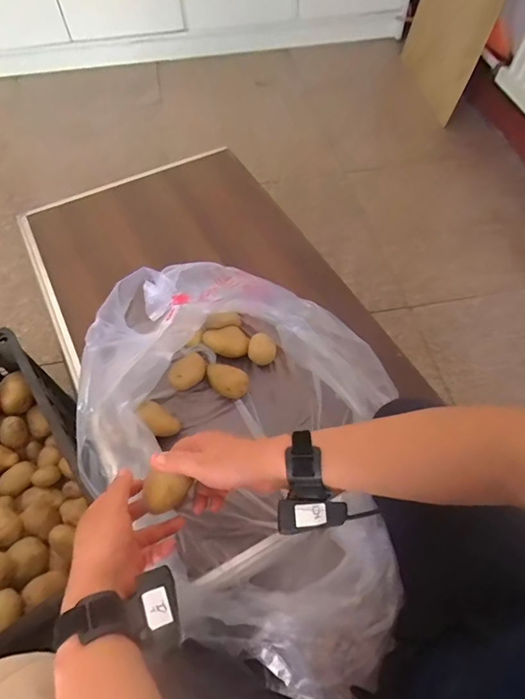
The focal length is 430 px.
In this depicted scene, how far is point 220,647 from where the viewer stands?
53.8cm

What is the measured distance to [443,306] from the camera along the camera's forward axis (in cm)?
116.6

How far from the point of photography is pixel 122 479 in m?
0.47

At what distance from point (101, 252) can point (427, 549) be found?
87.9cm

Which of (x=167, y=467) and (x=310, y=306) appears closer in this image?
(x=167, y=467)

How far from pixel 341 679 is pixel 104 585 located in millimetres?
348

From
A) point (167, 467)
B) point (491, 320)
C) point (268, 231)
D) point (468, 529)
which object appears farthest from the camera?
point (491, 320)

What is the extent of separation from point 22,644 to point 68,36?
2.61 metres

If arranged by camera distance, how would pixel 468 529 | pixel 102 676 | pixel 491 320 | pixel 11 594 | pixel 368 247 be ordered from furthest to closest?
pixel 368 247, pixel 491 320, pixel 11 594, pixel 468 529, pixel 102 676

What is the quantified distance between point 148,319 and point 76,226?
0.56 m

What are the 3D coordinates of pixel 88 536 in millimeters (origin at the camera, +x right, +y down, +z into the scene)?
(-165, 178, 404)

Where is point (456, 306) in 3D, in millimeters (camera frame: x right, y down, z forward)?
(529, -118, 1159)

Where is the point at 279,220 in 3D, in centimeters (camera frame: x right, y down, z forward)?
(3.9, -29.4, 96.7)

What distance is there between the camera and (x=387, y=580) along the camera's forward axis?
534 millimetres

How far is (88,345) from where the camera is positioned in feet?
1.74

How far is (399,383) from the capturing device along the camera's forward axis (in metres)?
0.78

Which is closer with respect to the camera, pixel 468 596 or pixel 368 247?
pixel 468 596

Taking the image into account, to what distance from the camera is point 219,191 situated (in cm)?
105.9

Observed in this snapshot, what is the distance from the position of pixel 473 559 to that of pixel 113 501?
0.43 metres

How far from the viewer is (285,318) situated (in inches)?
26.01

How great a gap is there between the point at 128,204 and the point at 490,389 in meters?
1.01

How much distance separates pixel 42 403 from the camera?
2.351ft

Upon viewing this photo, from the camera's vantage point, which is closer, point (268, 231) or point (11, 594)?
point (11, 594)
